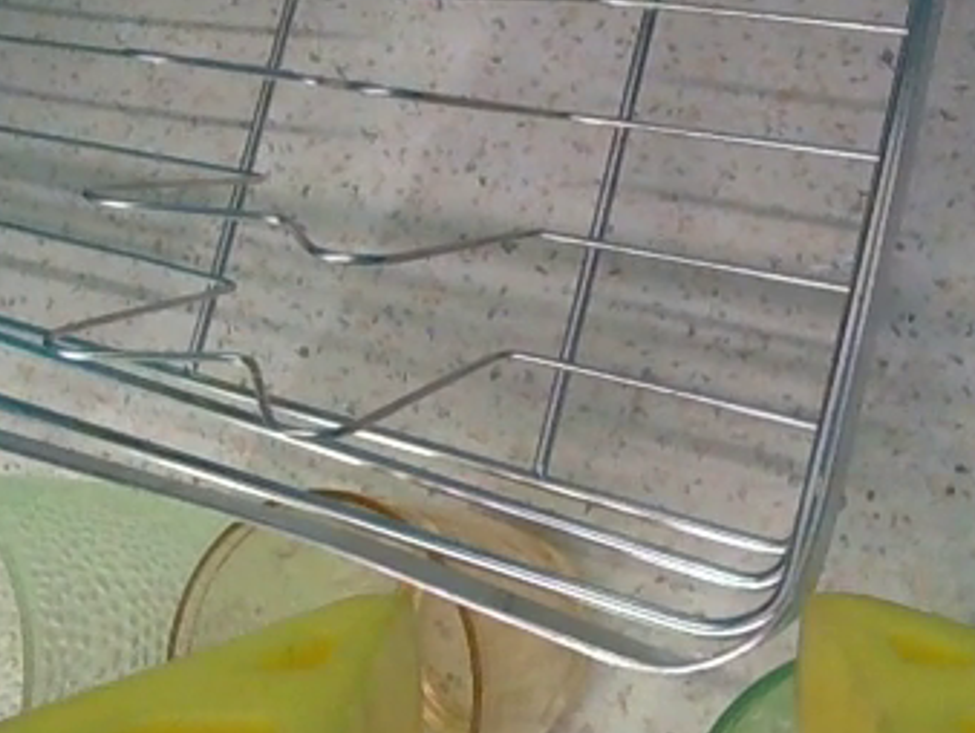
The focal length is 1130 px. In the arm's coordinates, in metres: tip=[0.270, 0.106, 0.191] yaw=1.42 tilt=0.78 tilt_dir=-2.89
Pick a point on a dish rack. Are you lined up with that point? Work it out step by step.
Dish rack: pixel (422, 134)
Where the gripper would land, going straight down: (894, 560)
Error right in the picture ≈ -0.124 m
Error up in the picture ≈ 0.118 m
Picture right, in the arm's axes = (cos(yaw), sin(yaw)) = (cos(1.42), sin(1.42)) = (0.150, 0.989)
Picture up, in the arm's axes = (-sin(yaw), cos(yaw)) = (-0.989, 0.150)
Move = error right · picture right + error up · picture up = -0.124 · (0.150, 0.989) + 0.118 · (-0.989, 0.150) = (-0.135, -0.105) m
Target = tip + move = (0.270, 0.106) + (-0.135, -0.105) = (0.135, 0.001) m
Distance to move = √((-0.135)² + (-0.105)²) = 0.171 m
Lined up (within 0.02 m)? 0.171 ≥ 0.02, so no
